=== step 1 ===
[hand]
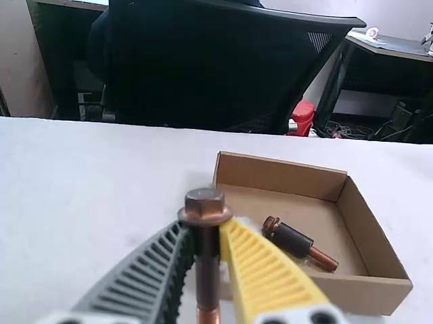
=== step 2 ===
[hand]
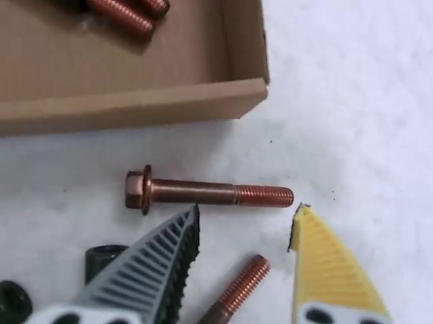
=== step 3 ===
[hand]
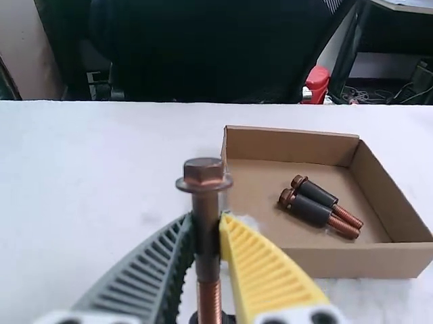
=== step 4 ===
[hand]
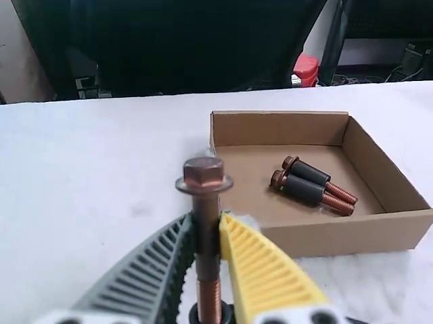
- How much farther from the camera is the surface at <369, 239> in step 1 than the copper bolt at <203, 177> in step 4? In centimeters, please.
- 17.6 centimetres
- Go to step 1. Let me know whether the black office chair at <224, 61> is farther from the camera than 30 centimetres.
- yep
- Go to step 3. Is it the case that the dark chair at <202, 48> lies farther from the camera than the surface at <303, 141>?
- yep
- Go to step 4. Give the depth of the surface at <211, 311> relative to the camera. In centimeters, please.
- 12.4 centimetres
